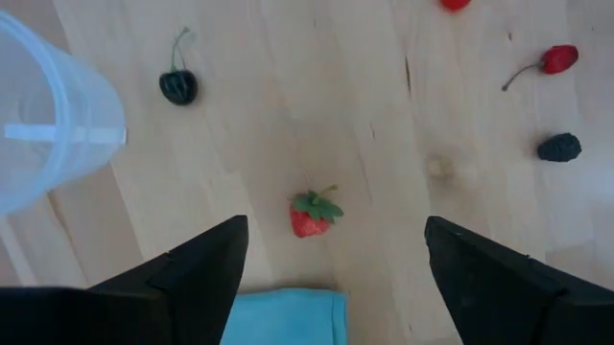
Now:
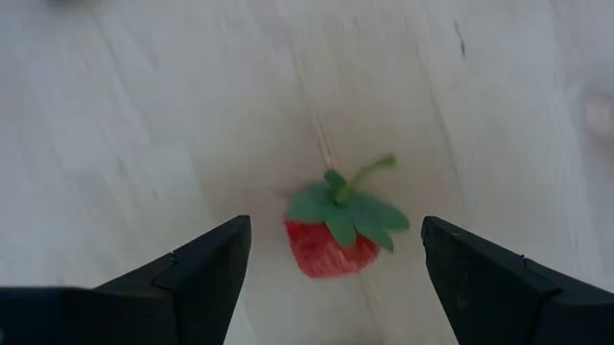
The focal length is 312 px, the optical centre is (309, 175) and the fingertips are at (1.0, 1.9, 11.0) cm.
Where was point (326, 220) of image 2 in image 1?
[308, 211]
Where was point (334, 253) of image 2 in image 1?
[311, 226]
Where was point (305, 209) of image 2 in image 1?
[299, 206]
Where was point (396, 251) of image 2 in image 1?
[339, 225]
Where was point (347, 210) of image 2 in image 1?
[318, 207]
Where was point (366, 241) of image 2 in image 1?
[324, 221]
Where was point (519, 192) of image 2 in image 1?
[396, 200]
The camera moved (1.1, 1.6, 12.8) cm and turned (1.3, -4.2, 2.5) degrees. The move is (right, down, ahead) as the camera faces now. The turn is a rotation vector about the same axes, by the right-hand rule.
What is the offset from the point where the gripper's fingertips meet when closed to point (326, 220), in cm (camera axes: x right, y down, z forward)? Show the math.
Match in image 1: (308, 211)
Lens distortion: small
Without the rotation = (308, 211) rotated by (-1.3, 4.2, -2.5) degrees = (333, 218)
Parallax in x = 333 - 326 = 7 px, too small to triangulate
Depth ~ 9.9 cm
Right of the camera = (x - centre x) * depth / focal length = (326 - 309) * 9.9 / 312 = 0.5 cm
Down from the camera = (y - centre y) * depth / focal length = (220 - 175) * 9.9 / 312 = 1.4 cm
Offset = (right, down, depth) - fingertips = (0.5, 1.4, 9.9) - (1.0, 1.9, 11.0) = (-0.5, -0.5, -1.1) cm
Would closing now pinch that exact spot? yes
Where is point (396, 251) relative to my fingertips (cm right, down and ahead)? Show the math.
Match in image 1: (339, 225)
Lens distortion: small
Without the rotation = (339, 225) rotated by (-1.3, 4.2, -2.5) degrees = (365, 231)
Parallax in x = 365 - 396 = -31 px
Pixels from centre = 365 - 309 = 56 px
Depth = (focal length * move right - pixels from centre * move ahead) / parallax = (312 * 1.1 - 56 * 12.8) / (-31) = (343.2 - 716.8) / (-31) = -373.6 / (-31) = 12.1 cm
Right of the camera = (x - centre x) * depth / focal length = (396 - 309) * 12.1 / 312 = 3.4 cm
Down from the camera = (y - centre y) * depth / focal length = (251 - 175) * 12.1 / 312 = 2.9 cm
Offset = (right, down, depth) - fingertips = (3.4, 2.9, 12.1) - (1.0, 1.9, 11.0) = (2.4, 1.0, 1.1) cm
Would closing now pinch that exact spot? maybe
